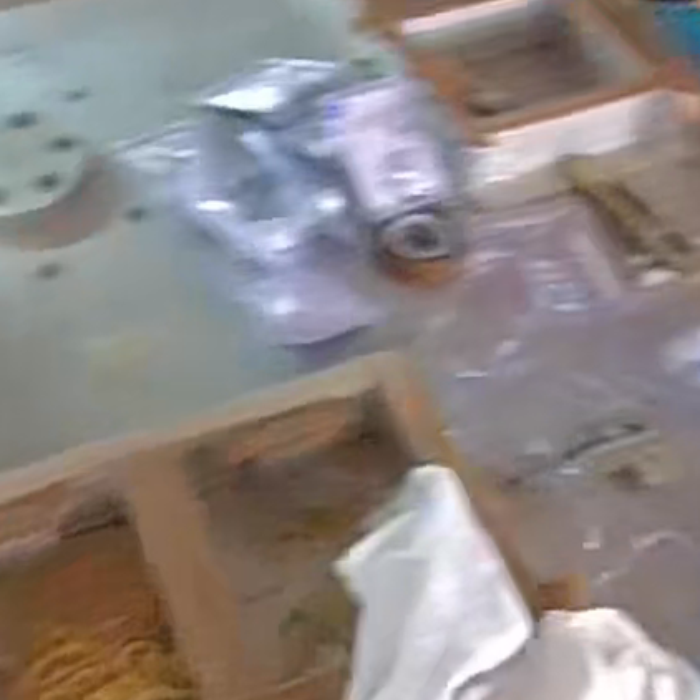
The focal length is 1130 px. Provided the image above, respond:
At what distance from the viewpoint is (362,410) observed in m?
0.657

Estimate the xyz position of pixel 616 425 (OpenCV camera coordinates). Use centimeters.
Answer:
(16.0, 4.5, 70.7)

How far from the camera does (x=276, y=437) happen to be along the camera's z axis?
2.107 feet

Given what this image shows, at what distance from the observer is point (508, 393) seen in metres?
0.740

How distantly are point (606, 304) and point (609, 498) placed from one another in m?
0.155

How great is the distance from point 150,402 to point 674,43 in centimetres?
52.7

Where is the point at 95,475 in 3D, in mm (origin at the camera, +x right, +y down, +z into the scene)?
(-142, 69, 623)

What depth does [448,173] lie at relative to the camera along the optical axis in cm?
85.1

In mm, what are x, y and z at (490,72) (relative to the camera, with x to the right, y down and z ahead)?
(109, -220, 900)

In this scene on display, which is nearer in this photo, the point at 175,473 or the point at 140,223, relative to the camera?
the point at 175,473

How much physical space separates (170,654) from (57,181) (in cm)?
39.6

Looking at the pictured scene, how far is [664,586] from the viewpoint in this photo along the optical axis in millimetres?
667

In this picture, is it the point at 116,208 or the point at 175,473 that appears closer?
the point at 175,473

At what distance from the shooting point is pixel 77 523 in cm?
61.7

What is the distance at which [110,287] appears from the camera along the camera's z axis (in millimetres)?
810

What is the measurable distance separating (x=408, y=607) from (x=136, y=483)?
174 millimetres

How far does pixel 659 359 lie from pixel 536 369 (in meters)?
0.088

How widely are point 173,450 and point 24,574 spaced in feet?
0.341

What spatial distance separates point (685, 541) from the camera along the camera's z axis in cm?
69.0

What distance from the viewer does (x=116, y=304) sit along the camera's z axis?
0.808m
